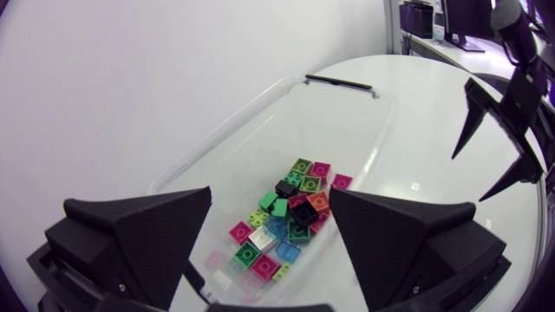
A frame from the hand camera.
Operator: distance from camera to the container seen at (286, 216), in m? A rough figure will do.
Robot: Approximately 0.29m.
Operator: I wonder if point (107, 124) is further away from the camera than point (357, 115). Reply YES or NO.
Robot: YES
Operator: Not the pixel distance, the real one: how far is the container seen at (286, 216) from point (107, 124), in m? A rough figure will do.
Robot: ~0.41m
